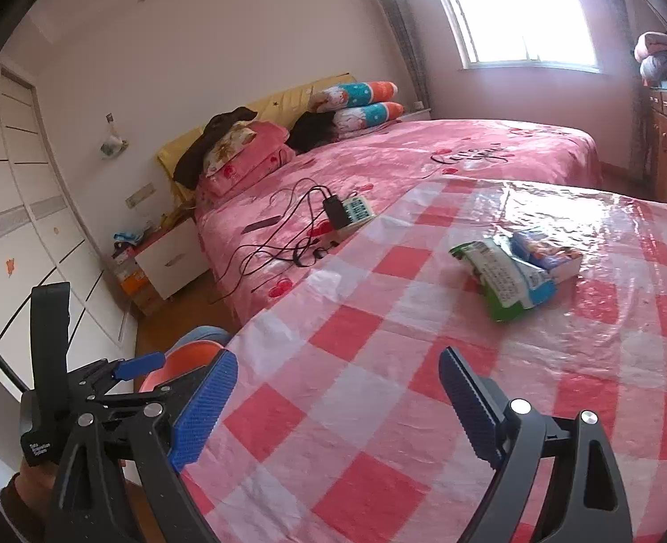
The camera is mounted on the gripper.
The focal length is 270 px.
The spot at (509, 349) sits 0.6 feet from the camera.
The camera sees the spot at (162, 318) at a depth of 5.4 feet.
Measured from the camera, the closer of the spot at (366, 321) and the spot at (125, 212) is the spot at (366, 321).
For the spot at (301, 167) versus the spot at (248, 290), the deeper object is the spot at (301, 167).
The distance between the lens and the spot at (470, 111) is 7.1 feet.
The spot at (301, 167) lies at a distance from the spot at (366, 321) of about 4.6 feet.
